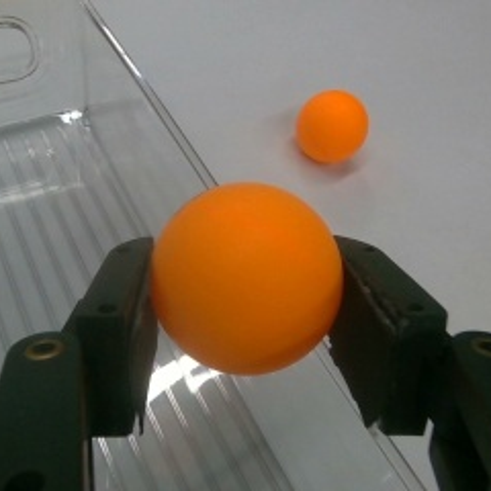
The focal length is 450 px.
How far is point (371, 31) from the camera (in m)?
0.347
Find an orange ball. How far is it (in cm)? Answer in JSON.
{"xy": [244, 262], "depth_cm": 6.7}
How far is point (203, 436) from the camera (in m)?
0.173
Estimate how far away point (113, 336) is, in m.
0.071
